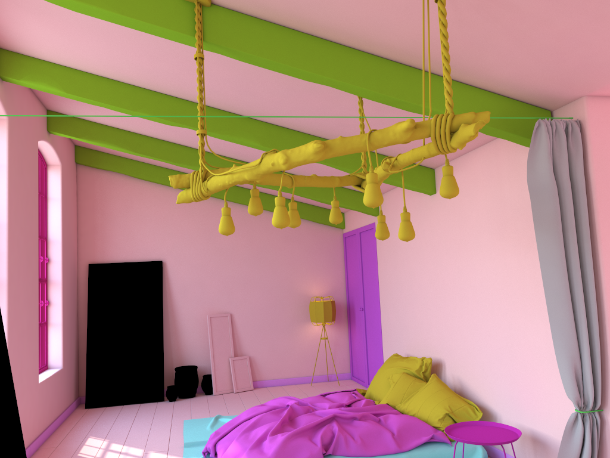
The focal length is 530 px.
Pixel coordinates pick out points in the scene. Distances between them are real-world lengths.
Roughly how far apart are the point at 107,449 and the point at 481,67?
5355 mm

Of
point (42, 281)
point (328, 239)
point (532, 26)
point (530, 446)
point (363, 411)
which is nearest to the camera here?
point (532, 26)

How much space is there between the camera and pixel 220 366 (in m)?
8.63

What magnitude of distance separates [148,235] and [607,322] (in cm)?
703

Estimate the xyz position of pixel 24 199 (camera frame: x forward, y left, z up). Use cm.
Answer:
(580, 308, 39)

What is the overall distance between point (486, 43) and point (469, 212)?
2.22m

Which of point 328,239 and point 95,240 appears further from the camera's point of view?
point 328,239

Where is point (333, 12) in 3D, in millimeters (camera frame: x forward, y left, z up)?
(3349, -183, 1407)

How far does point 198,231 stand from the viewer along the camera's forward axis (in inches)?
354

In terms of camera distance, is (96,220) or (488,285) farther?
(96,220)

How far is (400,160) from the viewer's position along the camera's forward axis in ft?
10.1

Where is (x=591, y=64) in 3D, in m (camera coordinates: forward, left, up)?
(3.32, -1.80, 1.07)

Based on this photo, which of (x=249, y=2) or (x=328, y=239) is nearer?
(x=249, y=2)

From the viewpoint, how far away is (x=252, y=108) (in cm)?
529

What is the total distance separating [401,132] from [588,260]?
189cm

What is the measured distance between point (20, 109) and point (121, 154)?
2.75 meters

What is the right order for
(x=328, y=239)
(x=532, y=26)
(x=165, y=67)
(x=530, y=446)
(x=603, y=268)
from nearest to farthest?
(x=532, y=26) < (x=603, y=268) < (x=530, y=446) < (x=165, y=67) < (x=328, y=239)

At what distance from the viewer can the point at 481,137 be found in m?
4.81

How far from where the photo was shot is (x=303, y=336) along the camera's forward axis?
9.19 metres

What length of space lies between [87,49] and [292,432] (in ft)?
12.6

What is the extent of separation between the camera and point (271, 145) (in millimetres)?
5593

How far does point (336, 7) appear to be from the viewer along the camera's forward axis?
10.8 feet

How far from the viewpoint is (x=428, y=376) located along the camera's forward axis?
19.4 ft
